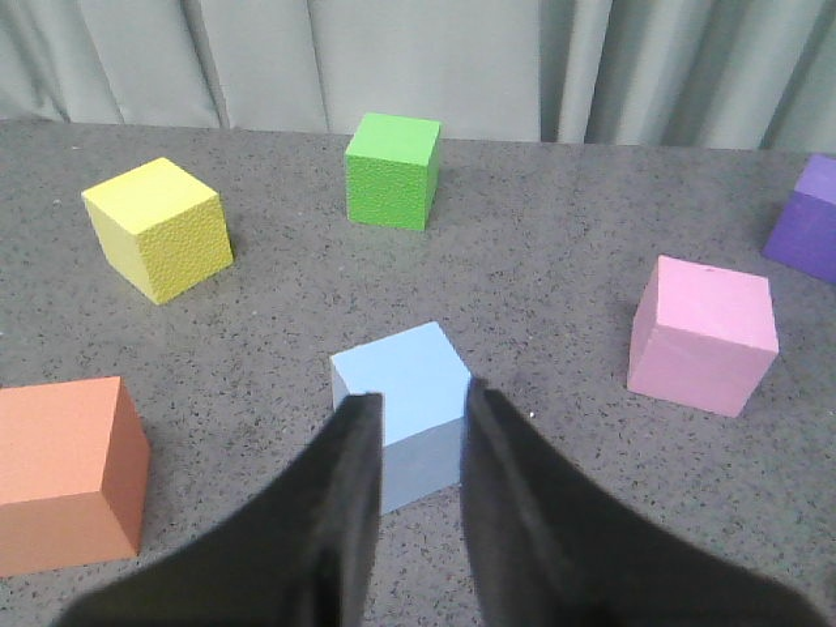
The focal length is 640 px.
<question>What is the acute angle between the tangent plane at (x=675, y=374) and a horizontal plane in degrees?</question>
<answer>Approximately 90°</answer>
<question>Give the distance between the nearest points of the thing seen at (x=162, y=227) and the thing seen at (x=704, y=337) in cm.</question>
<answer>Approximately 27 cm</answer>
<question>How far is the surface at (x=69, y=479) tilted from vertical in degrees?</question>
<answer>Approximately 89°</answer>
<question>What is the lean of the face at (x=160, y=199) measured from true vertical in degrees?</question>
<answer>Approximately 89°</answer>
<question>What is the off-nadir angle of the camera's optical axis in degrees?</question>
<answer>Approximately 44°</answer>
